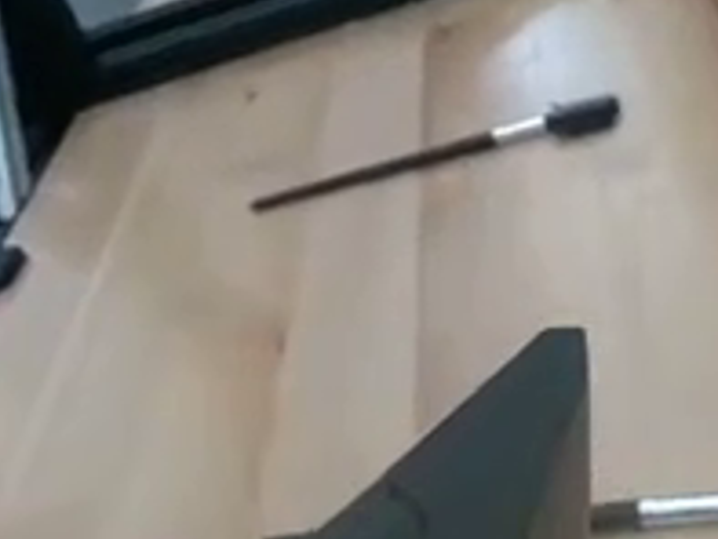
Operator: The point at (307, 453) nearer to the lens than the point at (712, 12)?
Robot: yes
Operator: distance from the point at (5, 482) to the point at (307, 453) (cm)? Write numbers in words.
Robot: eleven centimetres
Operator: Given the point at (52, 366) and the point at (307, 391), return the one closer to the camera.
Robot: the point at (307, 391)
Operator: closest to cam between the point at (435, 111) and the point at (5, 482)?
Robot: the point at (5, 482)
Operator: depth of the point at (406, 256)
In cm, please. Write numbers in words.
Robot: forty-two centimetres
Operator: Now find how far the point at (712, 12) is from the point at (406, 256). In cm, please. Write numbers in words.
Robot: eighteen centimetres
